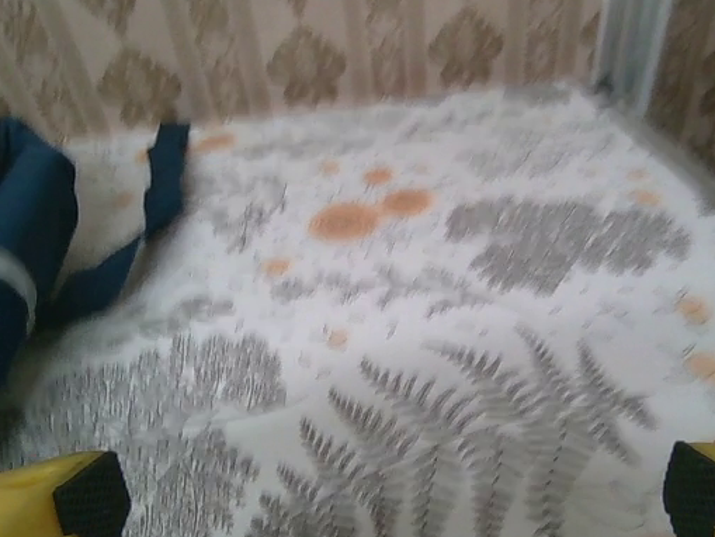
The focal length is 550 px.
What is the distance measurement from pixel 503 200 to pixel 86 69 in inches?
14.06

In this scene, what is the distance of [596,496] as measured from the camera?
18.3 cm

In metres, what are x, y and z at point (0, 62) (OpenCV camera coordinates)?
(-0.283, -0.164, 0.447)

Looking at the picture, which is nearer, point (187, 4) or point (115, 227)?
point (115, 227)

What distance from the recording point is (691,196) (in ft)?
1.032

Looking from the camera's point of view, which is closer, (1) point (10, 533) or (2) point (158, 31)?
(1) point (10, 533)

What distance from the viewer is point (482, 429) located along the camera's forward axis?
0.209 m

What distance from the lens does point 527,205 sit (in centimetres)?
32.4

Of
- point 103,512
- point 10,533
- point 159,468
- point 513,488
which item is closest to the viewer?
point 10,533

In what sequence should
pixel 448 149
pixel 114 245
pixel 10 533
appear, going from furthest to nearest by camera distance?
pixel 448 149 > pixel 114 245 > pixel 10 533

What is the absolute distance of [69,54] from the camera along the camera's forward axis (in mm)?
449

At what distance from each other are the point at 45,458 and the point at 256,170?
0.227 m

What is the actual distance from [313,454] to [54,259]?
151 mm

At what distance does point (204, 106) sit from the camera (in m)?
0.486

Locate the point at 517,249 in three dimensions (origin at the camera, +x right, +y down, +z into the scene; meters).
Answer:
(0.087, -0.010, 0.292)

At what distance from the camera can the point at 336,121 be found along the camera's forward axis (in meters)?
0.442

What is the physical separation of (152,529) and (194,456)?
2.9 centimetres

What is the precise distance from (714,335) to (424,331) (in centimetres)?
12.7

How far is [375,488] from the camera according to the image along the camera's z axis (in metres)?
0.195

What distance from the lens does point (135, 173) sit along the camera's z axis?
404mm

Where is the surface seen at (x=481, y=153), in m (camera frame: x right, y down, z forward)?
(0.086, -0.080, 0.378)

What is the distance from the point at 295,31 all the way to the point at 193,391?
0.331 metres

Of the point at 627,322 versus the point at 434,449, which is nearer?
the point at 434,449
